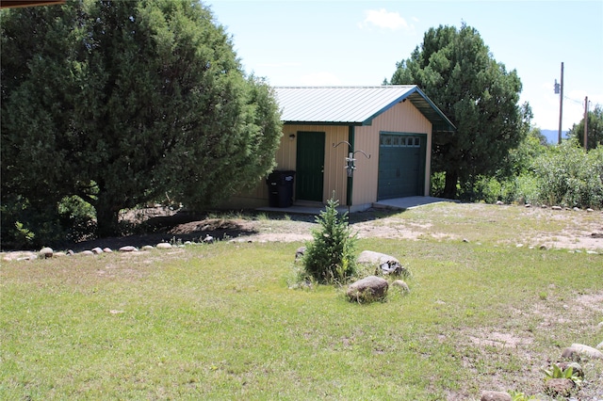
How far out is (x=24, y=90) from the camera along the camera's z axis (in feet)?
33.2

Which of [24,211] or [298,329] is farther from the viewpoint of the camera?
[24,211]

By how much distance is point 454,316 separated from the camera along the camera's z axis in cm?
598

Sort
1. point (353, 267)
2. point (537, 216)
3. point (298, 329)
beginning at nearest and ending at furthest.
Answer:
point (298, 329) < point (353, 267) < point (537, 216)

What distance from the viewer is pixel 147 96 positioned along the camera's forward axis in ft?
35.8

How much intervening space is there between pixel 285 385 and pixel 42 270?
15.8 feet

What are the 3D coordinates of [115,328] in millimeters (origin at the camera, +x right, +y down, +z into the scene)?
(-1709, 1172, 5434)

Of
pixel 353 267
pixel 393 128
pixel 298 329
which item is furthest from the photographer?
pixel 393 128

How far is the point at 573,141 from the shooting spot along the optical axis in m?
19.3

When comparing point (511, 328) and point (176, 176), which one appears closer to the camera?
point (511, 328)

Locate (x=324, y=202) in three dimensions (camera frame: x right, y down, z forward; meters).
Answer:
(0.62, 0.06, 15.77)

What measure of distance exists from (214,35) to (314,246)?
631cm

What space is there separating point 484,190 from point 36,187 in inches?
627

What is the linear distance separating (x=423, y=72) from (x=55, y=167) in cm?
1478

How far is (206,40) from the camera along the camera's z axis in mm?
11789

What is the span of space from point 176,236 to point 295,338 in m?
6.71

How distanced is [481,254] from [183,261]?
4636 mm

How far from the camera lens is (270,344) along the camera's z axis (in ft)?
16.8

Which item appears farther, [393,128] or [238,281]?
[393,128]

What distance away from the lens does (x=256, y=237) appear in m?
11.2

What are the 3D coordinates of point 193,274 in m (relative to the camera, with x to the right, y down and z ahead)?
(-1.42, 0.97, 7.77)

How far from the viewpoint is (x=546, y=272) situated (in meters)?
8.05

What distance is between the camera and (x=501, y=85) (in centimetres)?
2083
